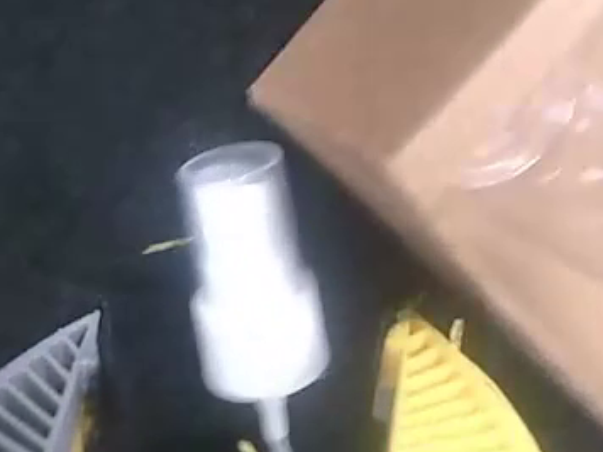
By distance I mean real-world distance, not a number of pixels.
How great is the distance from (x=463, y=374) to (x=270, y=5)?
7.3cm

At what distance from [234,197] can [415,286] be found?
0.229ft

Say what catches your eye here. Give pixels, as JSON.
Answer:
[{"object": "cardboard box", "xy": [473, 22]}]

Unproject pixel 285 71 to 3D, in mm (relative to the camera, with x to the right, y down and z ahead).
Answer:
(-3, -27, 137)

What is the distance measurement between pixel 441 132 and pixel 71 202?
72 millimetres

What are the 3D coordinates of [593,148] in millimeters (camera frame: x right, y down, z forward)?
(61, -16, 172)

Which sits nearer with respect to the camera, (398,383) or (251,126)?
(398,383)

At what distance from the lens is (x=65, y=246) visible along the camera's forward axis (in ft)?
0.463

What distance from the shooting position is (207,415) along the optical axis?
0.541 ft

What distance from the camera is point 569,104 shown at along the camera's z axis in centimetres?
16.6

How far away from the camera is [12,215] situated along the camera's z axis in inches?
5.34

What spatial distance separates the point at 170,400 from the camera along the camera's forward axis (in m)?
0.160

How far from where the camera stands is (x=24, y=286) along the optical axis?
14.1 cm

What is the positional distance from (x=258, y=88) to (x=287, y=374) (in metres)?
0.053

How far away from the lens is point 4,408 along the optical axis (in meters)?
0.103

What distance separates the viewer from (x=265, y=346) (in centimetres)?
12.2

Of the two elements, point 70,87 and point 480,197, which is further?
point 480,197

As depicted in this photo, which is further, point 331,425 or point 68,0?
point 331,425
